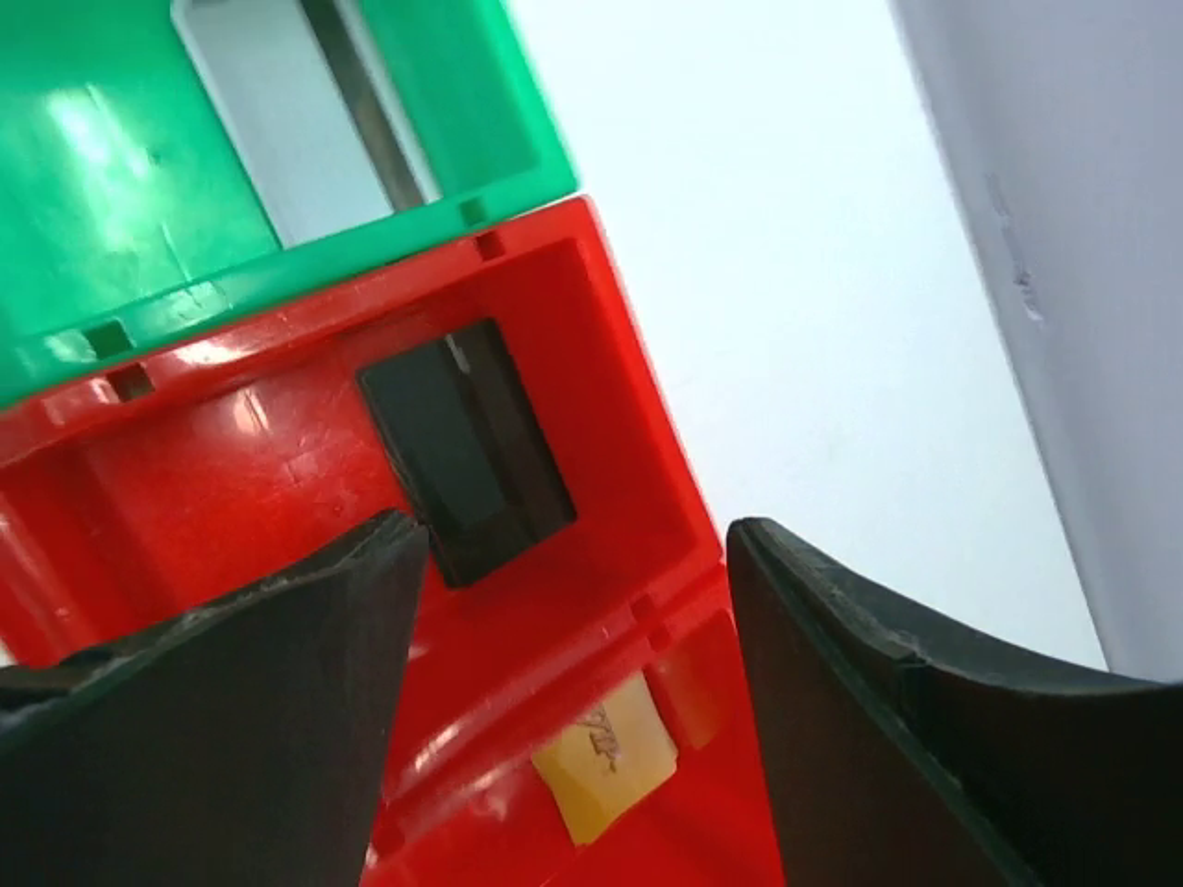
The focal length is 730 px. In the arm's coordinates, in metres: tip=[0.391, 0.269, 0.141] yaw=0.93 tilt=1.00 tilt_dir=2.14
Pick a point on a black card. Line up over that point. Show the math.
Black card: pixel (464, 449)
Going straight down, the gripper lands at: (413, 501)
Offset right in the image ≈ 0.018 m
Offset up in the image ≈ 0.018 m
Image right, in the arm's axes = (cos(yaw), sin(yaw)) = (cos(0.93), sin(0.93)) = (0.598, 0.802)
Image up, in the arm's axes = (-sin(yaw), cos(yaw)) = (-0.802, 0.598)
Move = offset right · image right + offset up · image up = 0.018 · (0.598, 0.802) + 0.018 · (-0.802, 0.598) = (-0.004, 0.025) m
Goal = tip + move = (0.391, 0.269) + (-0.004, 0.025) = (0.387, 0.294) m
Length of the move = √((-0.004)² + 0.025²) = 0.025 m
Lined up before the move (within 0.02 m)? 0.025 ≥ 0.02, so no
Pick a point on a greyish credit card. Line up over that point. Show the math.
Greyish credit card: pixel (305, 102)
Going straight down, the gripper lands at: (413, 501)
Offset right in the image ≈ -0.040 m
Offset up in the image ≈ 0.130 m
Image right, in the arm's axes = (cos(yaw), sin(yaw)) = (cos(0.93), sin(0.93)) = (0.598, 0.802)
Image up, in the arm's axes = (-sin(yaw), cos(yaw)) = (-0.802, 0.598)
Move = offset right · image right + offset up · image up = -0.040 · (0.598, 0.802) + 0.130 · (-0.802, 0.598) = (-0.128, 0.046) m
Goal = tip + move = (0.391, 0.269) + (-0.128, 0.046) = (0.263, 0.315) m
Length of the move = √((-0.128)² + 0.046²) = 0.136 m
Lined up before the move (within 0.02 m)? 0.136 ≥ 0.02, so no
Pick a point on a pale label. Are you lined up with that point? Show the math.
Pale label: pixel (601, 754)
Going straight down, the gripper lands at: (413, 501)
Offset right in the image ≈ 0.077 m
Offset up in the image ≈ -0.103 m
Image right, in the arm's axes = (cos(yaw), sin(yaw)) = (cos(0.93), sin(0.93)) = (0.598, 0.802)
Image up, in the arm's axes = (-sin(yaw), cos(yaw)) = (-0.802, 0.598)
Move = offset right · image right + offset up · image up = 0.077 · (0.598, 0.802) + (-0.103) · (-0.802, 0.598) = (0.129, 0.000) m
Goal = tip + move = (0.391, 0.269) + (0.129, 0.000) = (0.520, 0.269) m
Length of the move = √(0.129² + 0.000²) = 0.129 m
Lined up (within 0.02 m)? 0.129 ≥ 0.02, so no
